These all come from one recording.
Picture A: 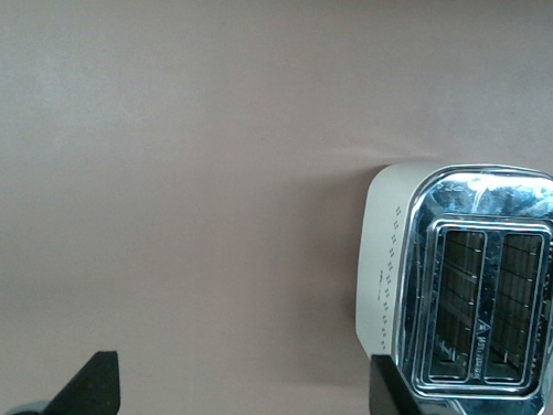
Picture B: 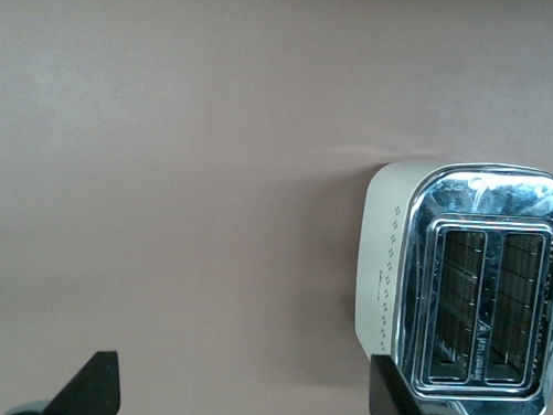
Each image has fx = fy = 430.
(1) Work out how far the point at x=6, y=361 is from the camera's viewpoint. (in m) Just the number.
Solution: 0.548
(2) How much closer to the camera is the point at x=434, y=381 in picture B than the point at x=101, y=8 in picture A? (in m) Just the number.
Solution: 0.120
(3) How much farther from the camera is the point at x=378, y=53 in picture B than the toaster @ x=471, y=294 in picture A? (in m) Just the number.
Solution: 0.133
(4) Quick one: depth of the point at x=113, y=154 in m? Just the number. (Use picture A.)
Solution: 0.525
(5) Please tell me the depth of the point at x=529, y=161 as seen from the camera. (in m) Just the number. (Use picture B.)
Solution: 0.544
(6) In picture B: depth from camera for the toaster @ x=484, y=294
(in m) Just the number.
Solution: 0.375
